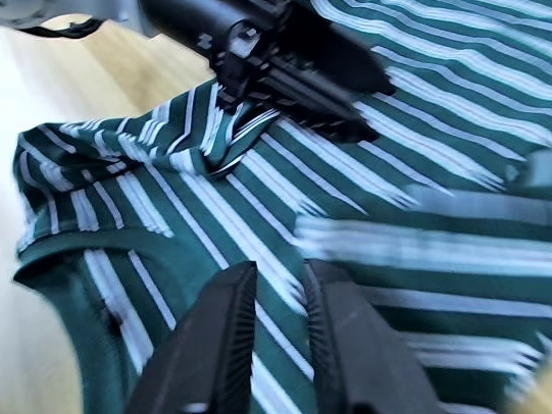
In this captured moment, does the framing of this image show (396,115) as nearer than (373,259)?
No

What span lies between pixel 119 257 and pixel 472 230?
200mm

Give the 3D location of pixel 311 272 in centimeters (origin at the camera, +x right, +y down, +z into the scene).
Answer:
(1.1, 2.0, 9.0)

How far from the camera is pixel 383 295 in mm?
143

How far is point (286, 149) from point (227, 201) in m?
0.051

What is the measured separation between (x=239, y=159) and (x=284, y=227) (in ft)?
0.208

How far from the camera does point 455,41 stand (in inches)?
8.44

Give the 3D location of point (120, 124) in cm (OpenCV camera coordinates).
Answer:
(-11.6, -6.1, 24.4)

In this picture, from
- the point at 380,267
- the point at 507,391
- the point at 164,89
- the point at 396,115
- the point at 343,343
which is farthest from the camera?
the point at 164,89

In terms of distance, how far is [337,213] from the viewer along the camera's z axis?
170mm

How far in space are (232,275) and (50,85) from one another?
1.243 ft

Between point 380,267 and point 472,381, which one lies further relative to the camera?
point 380,267

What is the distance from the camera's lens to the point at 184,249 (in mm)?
189

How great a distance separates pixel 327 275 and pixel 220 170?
143mm

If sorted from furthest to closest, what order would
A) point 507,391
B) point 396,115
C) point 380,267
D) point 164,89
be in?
point 164,89
point 396,115
point 380,267
point 507,391

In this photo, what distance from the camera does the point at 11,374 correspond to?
173mm

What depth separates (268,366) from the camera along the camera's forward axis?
0.139m

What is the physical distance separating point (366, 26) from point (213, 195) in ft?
0.589

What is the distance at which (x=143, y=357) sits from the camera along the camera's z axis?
6.18 inches

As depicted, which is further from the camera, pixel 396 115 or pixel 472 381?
pixel 396 115

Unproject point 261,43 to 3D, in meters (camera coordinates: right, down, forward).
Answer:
(-0.007, -0.080, 0.161)

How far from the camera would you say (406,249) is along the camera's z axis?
0.150 meters

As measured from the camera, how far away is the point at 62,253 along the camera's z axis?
20.8 cm
